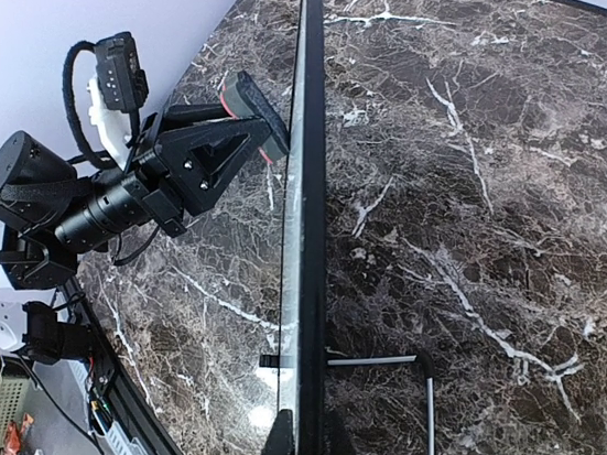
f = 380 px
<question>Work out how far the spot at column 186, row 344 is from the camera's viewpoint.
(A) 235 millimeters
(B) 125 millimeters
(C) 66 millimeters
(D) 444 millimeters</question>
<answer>(D) 444 millimeters</answer>
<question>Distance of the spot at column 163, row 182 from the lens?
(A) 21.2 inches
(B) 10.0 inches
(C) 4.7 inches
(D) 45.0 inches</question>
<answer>(B) 10.0 inches</answer>
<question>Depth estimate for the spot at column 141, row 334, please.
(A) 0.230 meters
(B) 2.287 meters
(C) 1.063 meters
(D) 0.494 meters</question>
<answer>(D) 0.494 meters</answer>
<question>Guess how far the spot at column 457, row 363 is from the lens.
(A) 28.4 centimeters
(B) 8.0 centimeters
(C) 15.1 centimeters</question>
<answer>(A) 28.4 centimeters</answer>
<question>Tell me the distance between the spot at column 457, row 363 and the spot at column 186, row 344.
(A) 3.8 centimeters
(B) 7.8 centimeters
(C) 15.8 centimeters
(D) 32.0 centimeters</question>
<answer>(D) 32.0 centimeters</answer>
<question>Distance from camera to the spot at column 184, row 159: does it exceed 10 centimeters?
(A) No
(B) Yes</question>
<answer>(B) Yes</answer>
